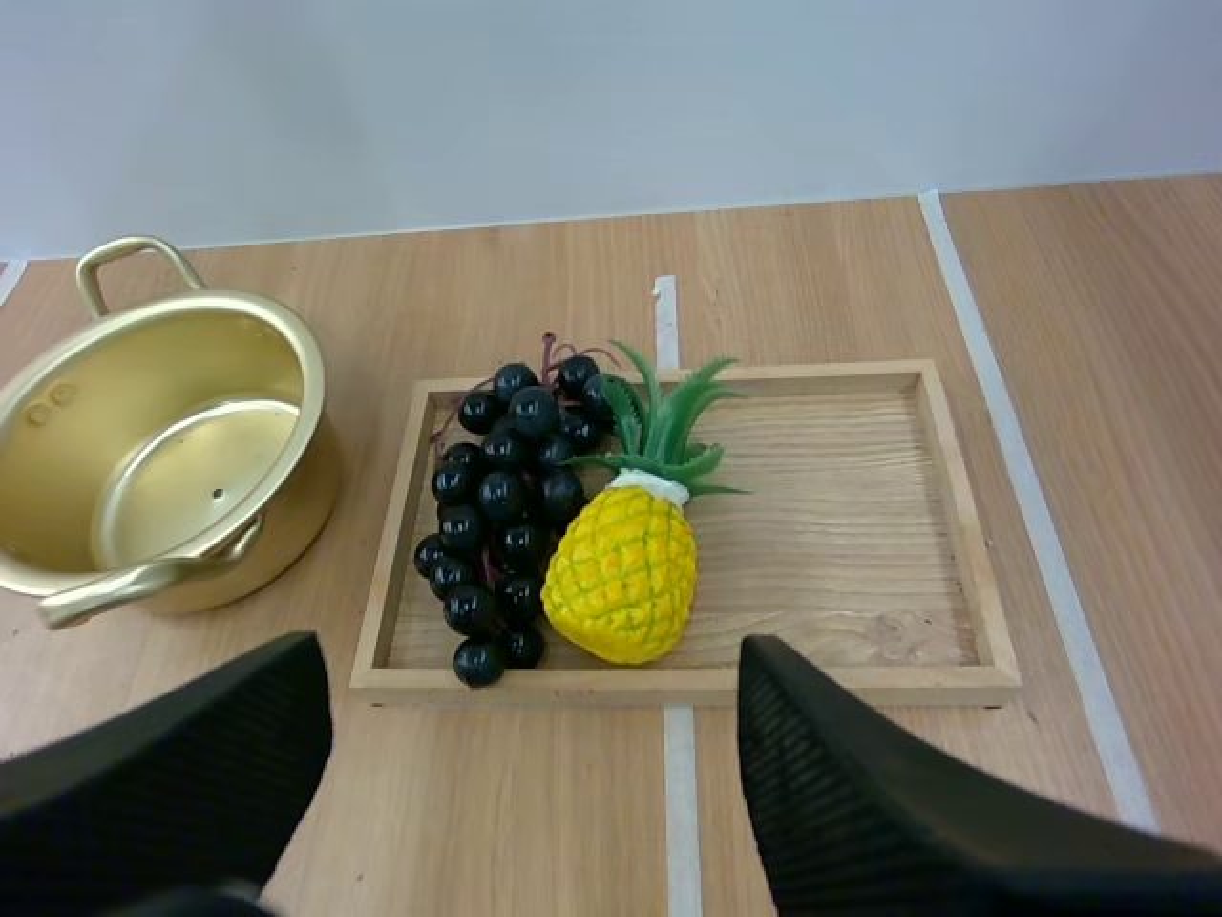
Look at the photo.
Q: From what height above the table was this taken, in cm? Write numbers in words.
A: thirty-one centimetres
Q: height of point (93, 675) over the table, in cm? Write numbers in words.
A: zero centimetres
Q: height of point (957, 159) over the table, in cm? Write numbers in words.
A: two centimetres
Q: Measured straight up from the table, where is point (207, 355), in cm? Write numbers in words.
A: four centimetres
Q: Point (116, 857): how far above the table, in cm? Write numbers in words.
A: twenty-four centimetres
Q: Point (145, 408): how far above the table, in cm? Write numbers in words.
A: three centimetres
